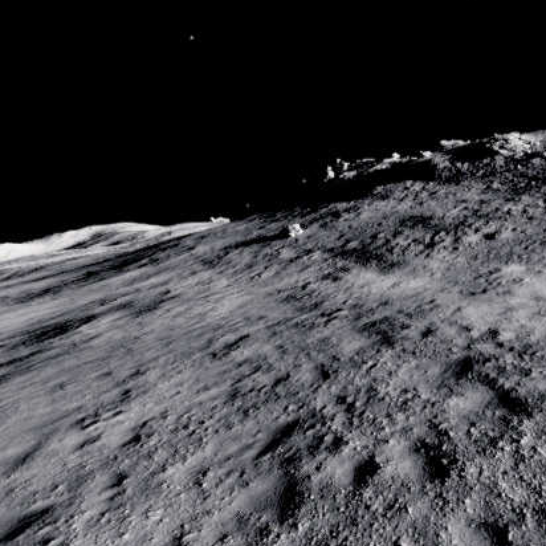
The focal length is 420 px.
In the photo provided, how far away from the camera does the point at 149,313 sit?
824 inches

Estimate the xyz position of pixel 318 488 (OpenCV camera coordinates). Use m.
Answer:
(0.66, 3.09, 5.80)

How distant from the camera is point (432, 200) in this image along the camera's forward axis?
36.1m

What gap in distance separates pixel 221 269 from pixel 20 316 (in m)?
12.4

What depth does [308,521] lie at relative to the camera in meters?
5.24

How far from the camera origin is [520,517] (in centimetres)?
439

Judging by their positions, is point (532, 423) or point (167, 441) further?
point (167, 441)

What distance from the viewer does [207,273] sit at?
30477mm

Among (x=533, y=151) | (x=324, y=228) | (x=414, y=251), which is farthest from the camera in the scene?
(x=533, y=151)

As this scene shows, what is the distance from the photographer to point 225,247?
41114 mm

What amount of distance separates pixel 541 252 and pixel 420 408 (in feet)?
44.2

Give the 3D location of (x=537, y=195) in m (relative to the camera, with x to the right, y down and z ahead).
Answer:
(18.04, -5.27, 27.26)

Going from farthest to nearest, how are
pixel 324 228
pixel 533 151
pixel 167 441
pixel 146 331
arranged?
pixel 533 151 → pixel 324 228 → pixel 146 331 → pixel 167 441

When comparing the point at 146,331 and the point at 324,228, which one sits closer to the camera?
the point at 146,331

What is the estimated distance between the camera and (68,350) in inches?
661

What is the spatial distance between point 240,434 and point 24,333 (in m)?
18.7

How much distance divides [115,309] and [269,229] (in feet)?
76.7

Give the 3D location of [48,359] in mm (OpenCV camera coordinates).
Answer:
(-7803, 3152, 15976)

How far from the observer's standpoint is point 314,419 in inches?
303

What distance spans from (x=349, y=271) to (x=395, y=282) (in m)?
4.39

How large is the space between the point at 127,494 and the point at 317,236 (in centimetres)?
2848

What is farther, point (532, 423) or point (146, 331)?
point (146, 331)

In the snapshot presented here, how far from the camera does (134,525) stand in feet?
19.5
